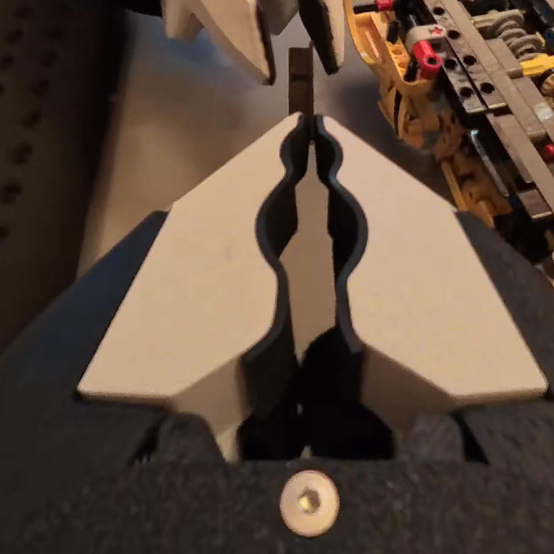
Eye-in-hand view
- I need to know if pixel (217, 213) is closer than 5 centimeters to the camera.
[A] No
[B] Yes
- A
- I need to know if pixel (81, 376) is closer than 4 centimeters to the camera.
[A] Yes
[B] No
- B
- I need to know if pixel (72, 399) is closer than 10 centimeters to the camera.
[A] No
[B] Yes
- B
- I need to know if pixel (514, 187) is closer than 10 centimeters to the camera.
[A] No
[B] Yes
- A
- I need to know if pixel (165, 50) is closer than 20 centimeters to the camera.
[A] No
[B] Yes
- A
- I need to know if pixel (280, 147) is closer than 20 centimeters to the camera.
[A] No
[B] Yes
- B
